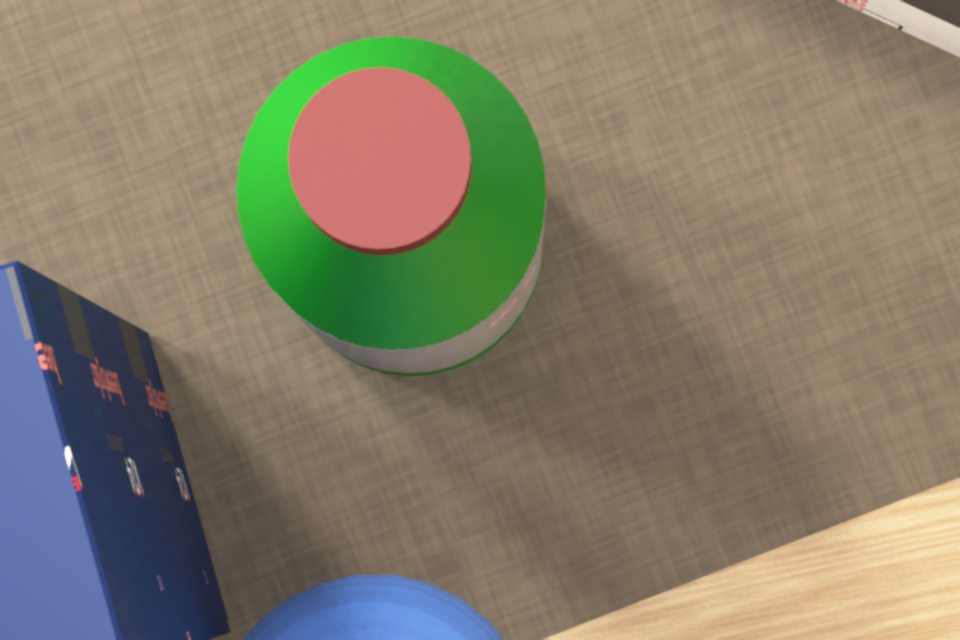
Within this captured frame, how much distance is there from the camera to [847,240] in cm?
73.0

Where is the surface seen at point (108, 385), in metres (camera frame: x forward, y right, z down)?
(0.620, -0.068, 0.012)

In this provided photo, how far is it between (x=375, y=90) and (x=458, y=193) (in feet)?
0.072

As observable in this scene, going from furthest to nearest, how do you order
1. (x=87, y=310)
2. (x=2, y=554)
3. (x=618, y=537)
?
(x=618, y=537) > (x=87, y=310) > (x=2, y=554)

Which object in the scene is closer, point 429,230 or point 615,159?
point 429,230

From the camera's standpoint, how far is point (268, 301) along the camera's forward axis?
28.75 inches

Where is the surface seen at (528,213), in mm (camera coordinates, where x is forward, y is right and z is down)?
(605, 9, -19)

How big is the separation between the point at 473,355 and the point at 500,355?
2.1 cm

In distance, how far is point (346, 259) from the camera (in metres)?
0.584

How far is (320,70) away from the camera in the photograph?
0.604m

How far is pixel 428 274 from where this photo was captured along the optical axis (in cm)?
58.9

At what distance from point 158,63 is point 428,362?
10.2 cm

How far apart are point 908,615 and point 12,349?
256 mm

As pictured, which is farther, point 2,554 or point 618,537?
point 618,537

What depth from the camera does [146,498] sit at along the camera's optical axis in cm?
63.0

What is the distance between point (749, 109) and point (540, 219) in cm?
13.3

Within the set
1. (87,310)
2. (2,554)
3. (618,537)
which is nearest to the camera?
(2,554)

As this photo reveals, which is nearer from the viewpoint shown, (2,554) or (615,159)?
(2,554)

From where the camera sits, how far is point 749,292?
0.729 meters

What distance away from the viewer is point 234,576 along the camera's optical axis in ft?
2.384

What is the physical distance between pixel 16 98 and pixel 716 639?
0.189m

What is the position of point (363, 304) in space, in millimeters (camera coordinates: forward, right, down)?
(597, -20, -3)

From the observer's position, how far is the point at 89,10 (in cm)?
73.5
